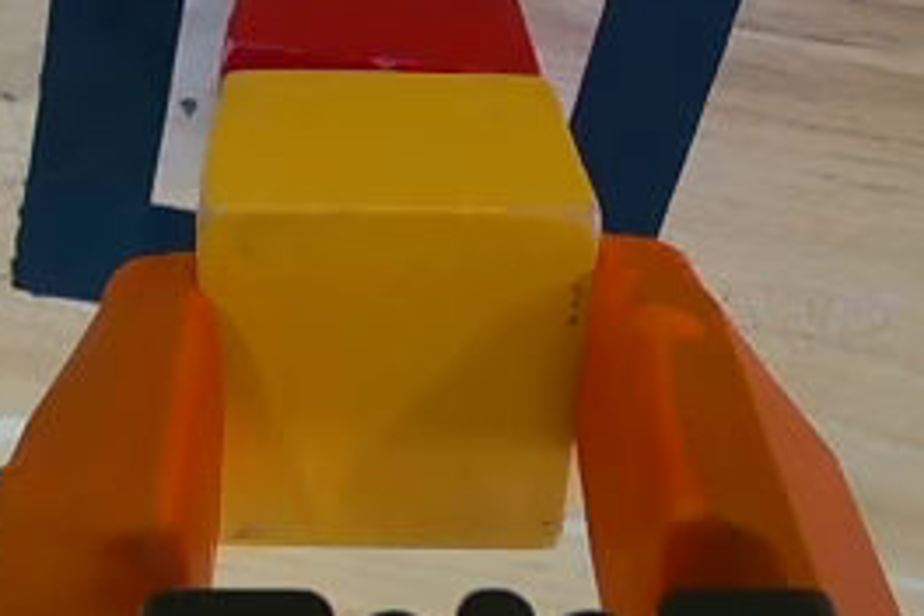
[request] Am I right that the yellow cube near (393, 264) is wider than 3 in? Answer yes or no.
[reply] no
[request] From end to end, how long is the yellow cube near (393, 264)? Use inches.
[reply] The estimated length of the yellow cube near (393, 264) is 2.1 in.
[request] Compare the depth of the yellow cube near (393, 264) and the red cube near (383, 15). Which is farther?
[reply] Between the yellow cube near (393, 264) and the red cube near (383, 15), the greater distance from the camera belongs to the red cube.
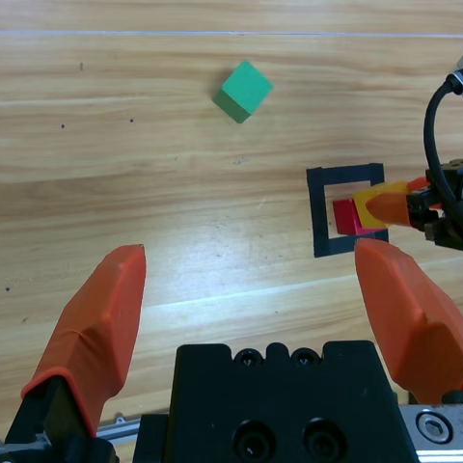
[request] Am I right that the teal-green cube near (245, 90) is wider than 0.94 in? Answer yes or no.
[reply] yes
